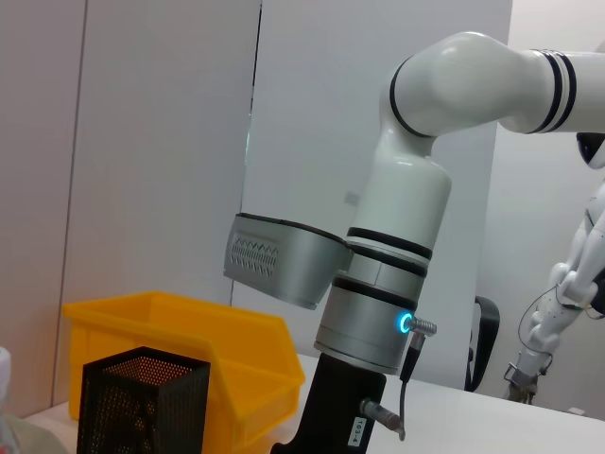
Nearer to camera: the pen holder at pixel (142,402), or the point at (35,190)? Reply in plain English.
When the pen holder at pixel (142,402) and the point at (35,190) are compared by distance to the camera, the closer is the pen holder at pixel (142,402).

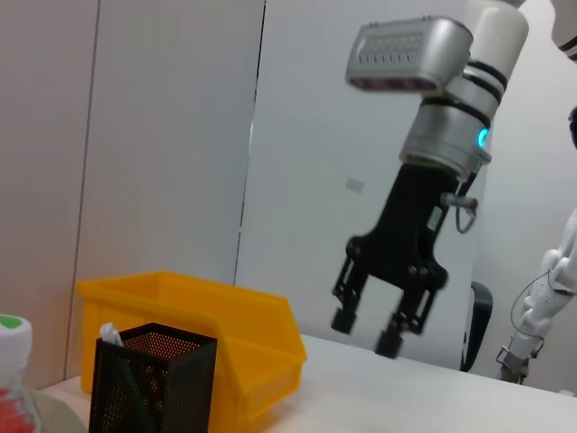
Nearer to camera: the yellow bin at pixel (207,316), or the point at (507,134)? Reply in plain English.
When the yellow bin at pixel (207,316) and the point at (507,134) are compared by distance to the camera, the closer is the yellow bin at pixel (207,316).

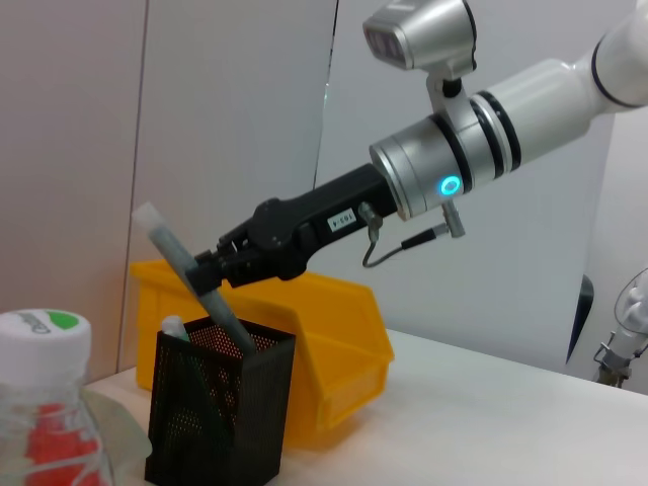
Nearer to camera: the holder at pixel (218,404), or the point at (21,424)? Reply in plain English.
When the holder at pixel (218,404) and the point at (21,424) are compared by distance to the camera, the closer is the point at (21,424).

